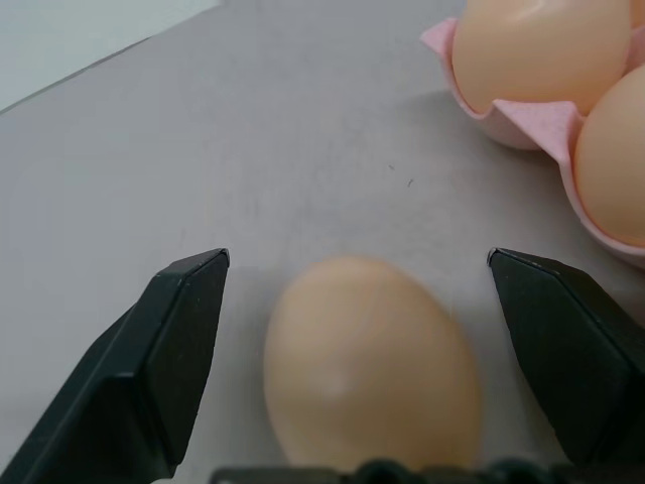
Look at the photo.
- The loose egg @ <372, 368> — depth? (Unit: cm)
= 6.9
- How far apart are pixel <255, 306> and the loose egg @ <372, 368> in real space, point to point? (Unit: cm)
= 5.0
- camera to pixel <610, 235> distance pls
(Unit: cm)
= 7.8
